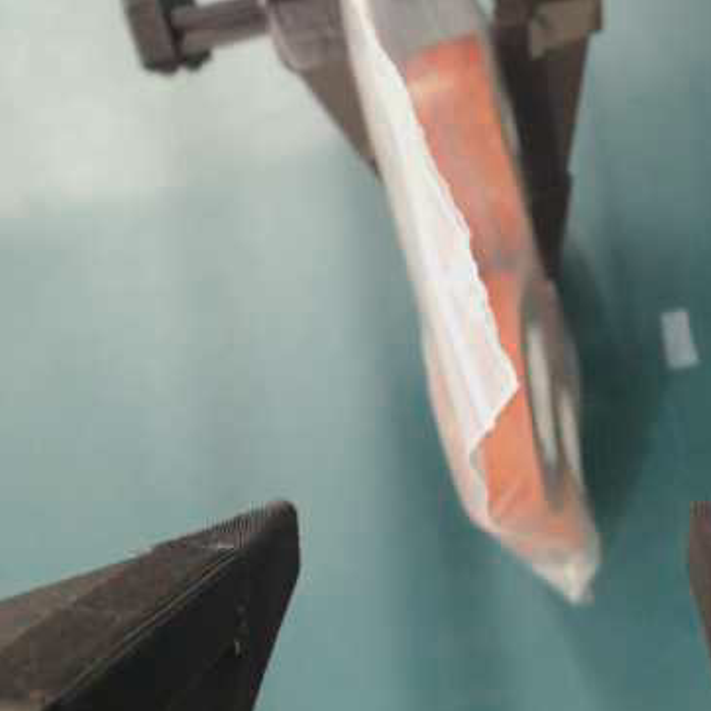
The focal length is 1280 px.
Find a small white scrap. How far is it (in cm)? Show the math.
Pixel: (678, 338)
Opposite edges: (672, 311), (684, 369)
Size in the image = sqrt((684 - 672)**2 + (369 - 311)**2) = 59 px
Physical size ~ 1.9 cm
Depth = focal length * physical size / size in the image = 1280 * 1.9 / 59 = 41.2 cm
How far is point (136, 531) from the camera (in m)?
0.412
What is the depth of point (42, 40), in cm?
46.1
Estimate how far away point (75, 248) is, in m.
0.439
